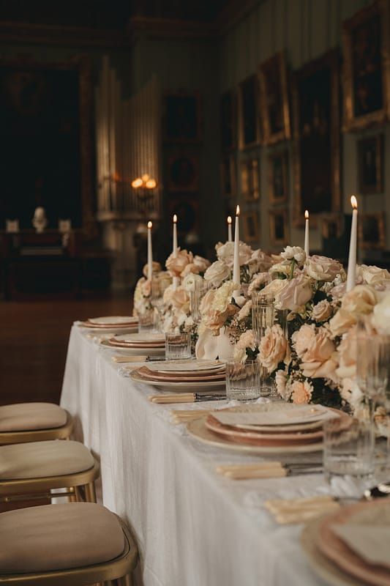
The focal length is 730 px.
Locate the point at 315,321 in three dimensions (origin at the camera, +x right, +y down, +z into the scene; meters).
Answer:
(0.34, 0.08, 2.07)

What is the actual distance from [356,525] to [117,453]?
152 centimetres

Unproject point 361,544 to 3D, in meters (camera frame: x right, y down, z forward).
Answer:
(0.25, 0.38, 1.10)

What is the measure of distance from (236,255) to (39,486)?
1.14m

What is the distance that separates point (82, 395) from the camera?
3643mm

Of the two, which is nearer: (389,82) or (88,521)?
(88,521)

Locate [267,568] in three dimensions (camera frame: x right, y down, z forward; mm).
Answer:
(118, 450, 1201)

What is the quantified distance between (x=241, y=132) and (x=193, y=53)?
2885 millimetres

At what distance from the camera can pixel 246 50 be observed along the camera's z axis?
581 inches

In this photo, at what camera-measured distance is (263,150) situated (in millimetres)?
13992

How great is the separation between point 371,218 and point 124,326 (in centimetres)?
679

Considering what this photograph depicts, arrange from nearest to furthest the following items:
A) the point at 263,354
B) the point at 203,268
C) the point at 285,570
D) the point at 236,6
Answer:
the point at 285,570 < the point at 263,354 < the point at 203,268 < the point at 236,6

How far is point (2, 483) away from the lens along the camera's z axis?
2730 millimetres

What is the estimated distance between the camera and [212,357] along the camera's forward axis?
270 centimetres

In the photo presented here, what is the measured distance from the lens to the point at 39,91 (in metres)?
16.5

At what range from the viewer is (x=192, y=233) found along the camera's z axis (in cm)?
1628

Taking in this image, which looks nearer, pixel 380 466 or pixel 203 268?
pixel 380 466

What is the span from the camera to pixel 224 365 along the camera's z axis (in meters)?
2.49

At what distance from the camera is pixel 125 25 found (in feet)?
54.8

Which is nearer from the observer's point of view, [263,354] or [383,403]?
[383,403]

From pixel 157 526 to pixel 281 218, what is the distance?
451 inches

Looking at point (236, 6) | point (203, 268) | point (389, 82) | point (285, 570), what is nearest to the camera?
point (285, 570)

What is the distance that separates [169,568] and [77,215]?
51.0 ft
